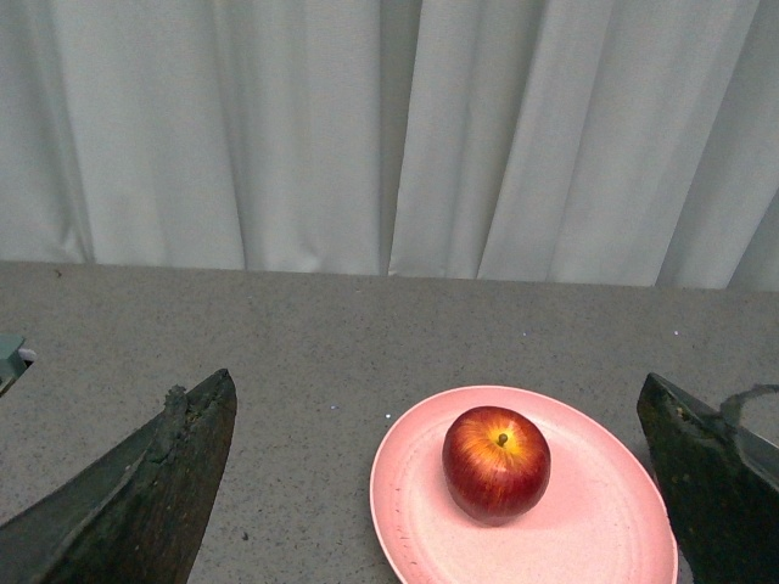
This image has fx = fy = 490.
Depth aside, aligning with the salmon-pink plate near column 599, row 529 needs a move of 152 mm to the right and 272 mm down.
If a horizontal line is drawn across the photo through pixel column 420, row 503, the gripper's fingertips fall above it.
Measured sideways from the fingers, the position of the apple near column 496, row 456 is 66 mm to the right.
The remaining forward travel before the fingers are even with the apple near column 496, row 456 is 161 mm.
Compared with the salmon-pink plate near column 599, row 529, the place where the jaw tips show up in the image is higher.
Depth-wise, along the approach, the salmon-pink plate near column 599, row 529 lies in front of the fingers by 153 mm.
